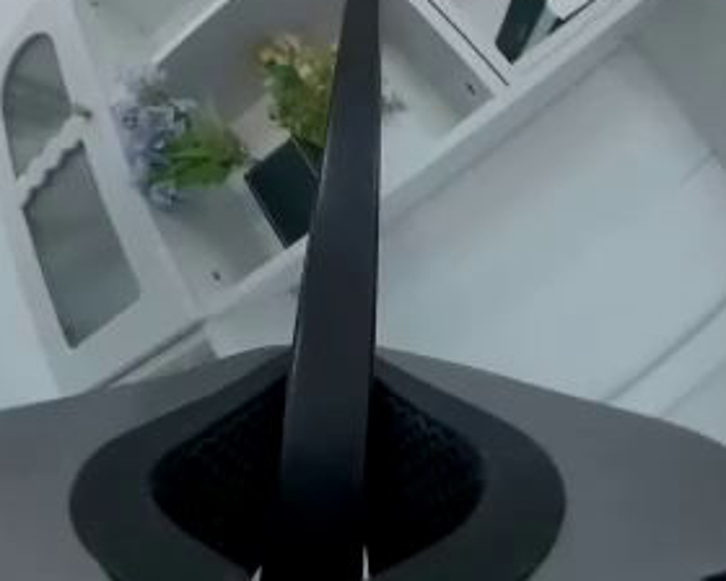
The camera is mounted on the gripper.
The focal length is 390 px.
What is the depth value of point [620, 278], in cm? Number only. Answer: 56.1
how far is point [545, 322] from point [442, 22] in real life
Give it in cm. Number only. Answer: 46.3
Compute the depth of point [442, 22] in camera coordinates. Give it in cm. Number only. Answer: 33.6
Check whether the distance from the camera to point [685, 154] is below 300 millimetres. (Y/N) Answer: N
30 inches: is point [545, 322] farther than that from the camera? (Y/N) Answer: N
